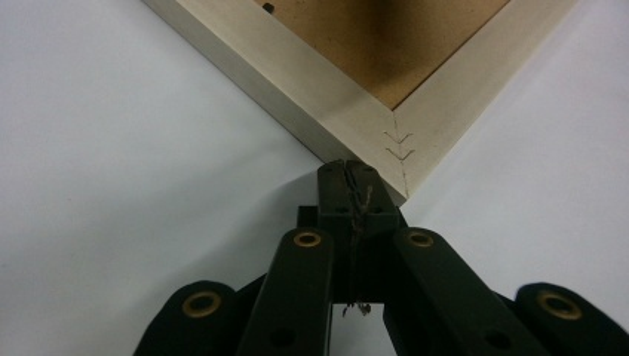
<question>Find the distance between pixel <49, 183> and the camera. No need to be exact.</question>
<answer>It's 11 centimeters away.</answer>
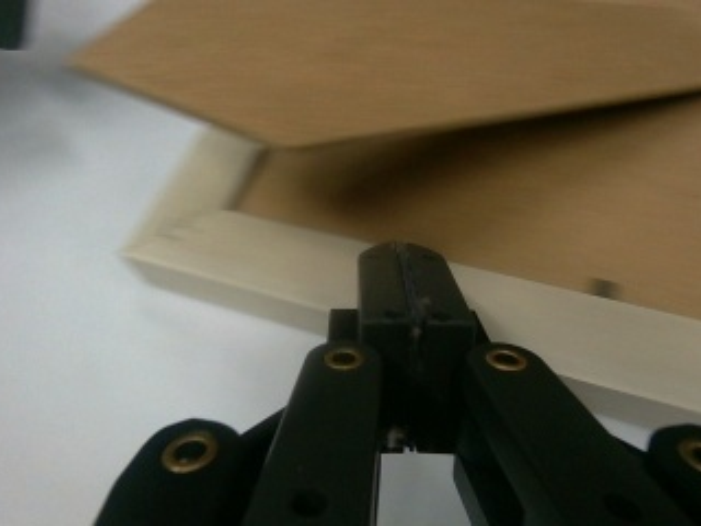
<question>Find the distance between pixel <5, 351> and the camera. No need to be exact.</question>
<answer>It's 14 centimeters away.</answer>
